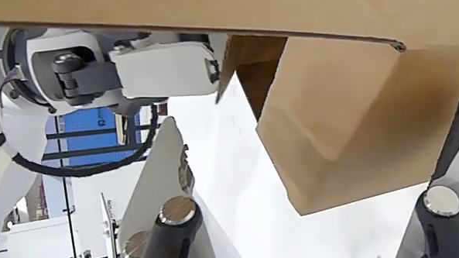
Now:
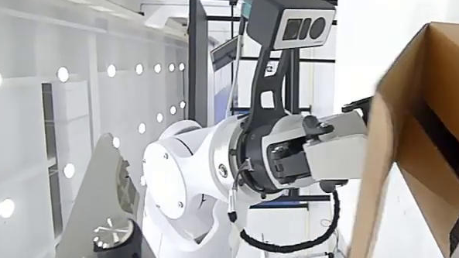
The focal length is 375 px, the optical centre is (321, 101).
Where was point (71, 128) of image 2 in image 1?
out of view
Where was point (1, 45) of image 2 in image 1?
out of view
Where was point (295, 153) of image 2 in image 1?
[90, 64]
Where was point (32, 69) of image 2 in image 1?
out of view
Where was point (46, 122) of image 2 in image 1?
out of view
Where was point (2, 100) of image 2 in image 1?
out of view
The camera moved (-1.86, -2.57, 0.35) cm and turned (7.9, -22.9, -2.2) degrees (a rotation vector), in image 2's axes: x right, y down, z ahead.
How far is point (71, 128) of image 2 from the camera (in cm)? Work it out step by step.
Same point in image 1: out of view, so can't triangulate
Depth ≈ 470.1 cm
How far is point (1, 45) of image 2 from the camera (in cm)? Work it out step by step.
Same point in image 1: out of view, so can't triangulate
Depth ≈ 382.6 cm
